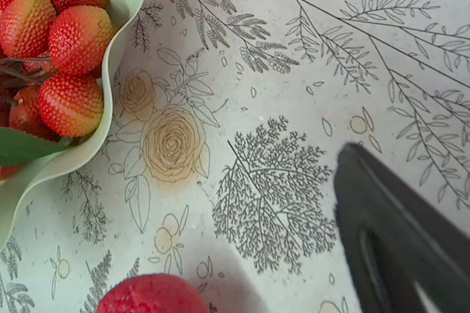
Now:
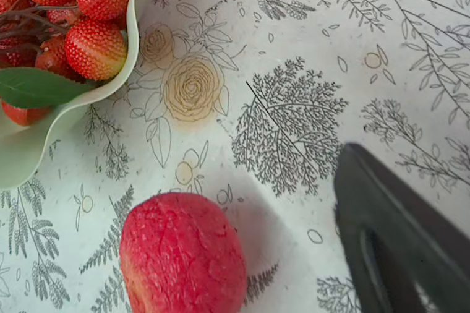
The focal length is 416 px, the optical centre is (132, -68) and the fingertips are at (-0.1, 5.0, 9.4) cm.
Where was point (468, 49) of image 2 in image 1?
[457, 118]
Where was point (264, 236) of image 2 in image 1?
out of view
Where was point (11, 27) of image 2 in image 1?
out of view
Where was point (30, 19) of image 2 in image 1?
[2, 73]
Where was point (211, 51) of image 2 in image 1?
[192, 104]
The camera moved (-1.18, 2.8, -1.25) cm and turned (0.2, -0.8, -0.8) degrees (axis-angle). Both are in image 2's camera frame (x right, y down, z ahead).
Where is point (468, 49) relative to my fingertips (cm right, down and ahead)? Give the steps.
Match in image 1: (457, 118)
Lens distortion: small
Without the rotation = (457, 118) rotated by (-0.2, 0.8, 0.8) degrees = (464, 126)
Parallax in y = 126 - 49 = 77 px
Pixels from centre = 126 - (-68) = 194 px
Depth = (focal length * move down - pixels from centre * move ahead) / parallax = (416 * 2.8 - 194 * (-1.25)) / 77 = (1164.8 - (-242.5)) / 77 = 1407.3 / 77 = 18.3 cm
Right of the camera ~ 14.9 cm
Down from the camera ~ 4.8 cm
Offset = (right, down, depth) - fingertips = (14.9, 4.8, 18.3) - (-0.1, 5.0, 9.4) = (15.0, -0.2, 8.9) cm
Would closing now pinch that exact spot? no
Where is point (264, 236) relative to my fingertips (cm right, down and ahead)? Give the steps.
Match in image 1: out of view, so can't triangulate
Estimated depth ~ 19.4 cm
Right of the camera ~ 6.2 cm
Down from the camera ~ 13.3 cm
Offset = (right, down, depth) - fingertips = (6.2, 13.3, 19.4) - (-0.1, 5.0, 9.4) = (6.3, 8.3, 10.0) cm
Would closing now pinch that exact spot? no
